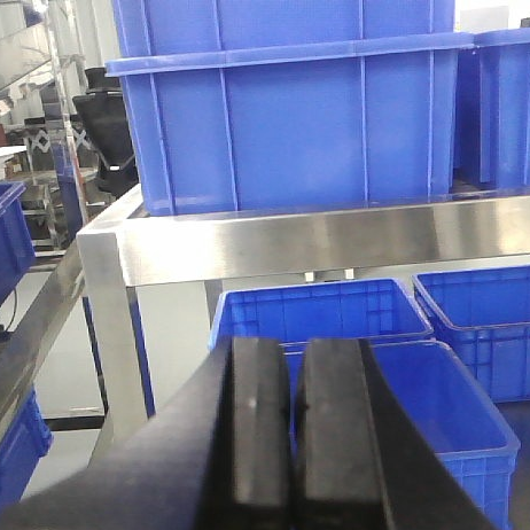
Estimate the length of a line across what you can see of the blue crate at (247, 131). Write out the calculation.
Physical size: about 31.9 cm
Edge pixels: (133, 140), (453, 115)
Size in the image = sqrt((453 - 133)^2 + (140 - 115)^2) = 321 px
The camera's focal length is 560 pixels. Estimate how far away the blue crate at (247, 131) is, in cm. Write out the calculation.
Distance from the camera = focal length * physical size / size in the image = 560 * 31.9 / 321 = 55.7 cm
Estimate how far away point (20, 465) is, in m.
1.097
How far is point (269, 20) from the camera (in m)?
0.531
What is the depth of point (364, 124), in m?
0.557
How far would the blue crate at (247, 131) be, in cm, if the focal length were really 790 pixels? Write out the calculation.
Distance from the camera = focal length * physical size / size in the image = 790 * 31.9 / 321 = 78.5 cm
